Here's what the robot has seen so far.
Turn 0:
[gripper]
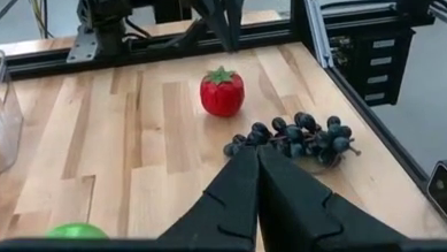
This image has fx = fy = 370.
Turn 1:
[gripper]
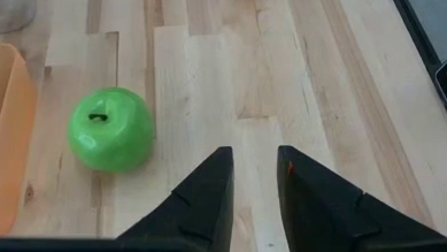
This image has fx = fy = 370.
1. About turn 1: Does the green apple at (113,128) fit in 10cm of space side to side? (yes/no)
yes
